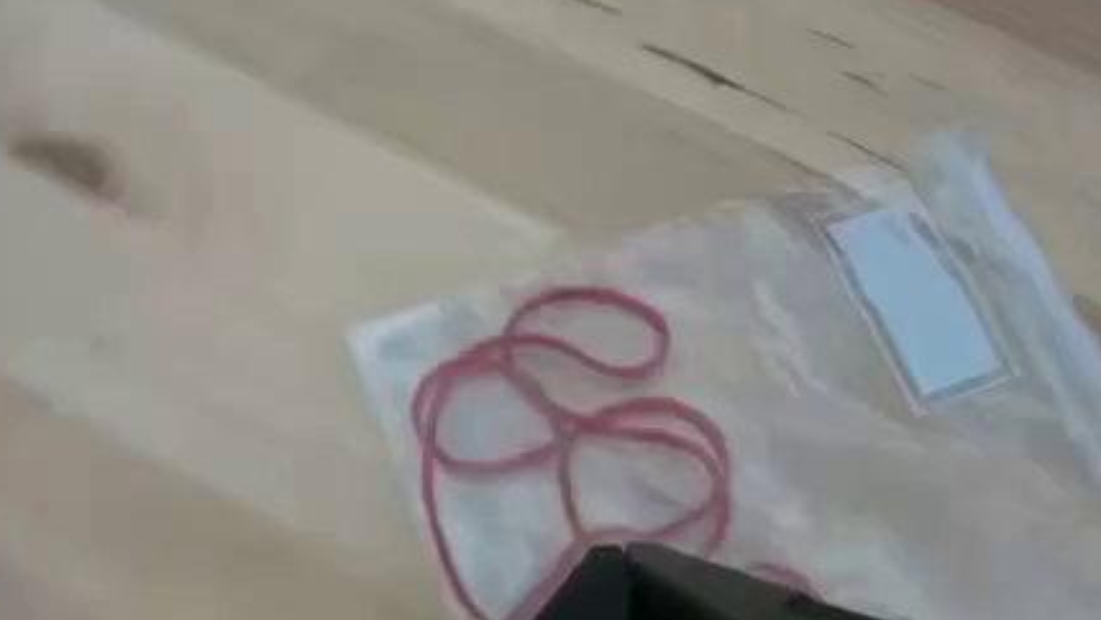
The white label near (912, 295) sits 19.5 centimeters from the camera.
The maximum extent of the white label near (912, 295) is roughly 4.8 centimeters.
